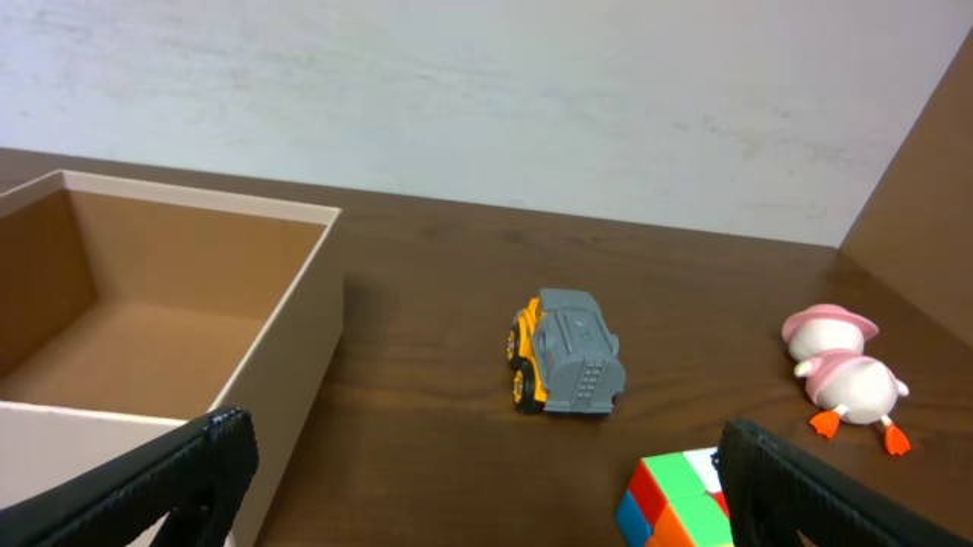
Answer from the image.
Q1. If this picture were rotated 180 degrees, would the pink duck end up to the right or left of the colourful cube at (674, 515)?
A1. left

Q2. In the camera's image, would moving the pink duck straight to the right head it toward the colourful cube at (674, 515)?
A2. no

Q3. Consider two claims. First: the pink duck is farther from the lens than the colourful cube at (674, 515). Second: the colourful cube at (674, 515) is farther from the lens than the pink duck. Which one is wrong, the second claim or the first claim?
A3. the second claim

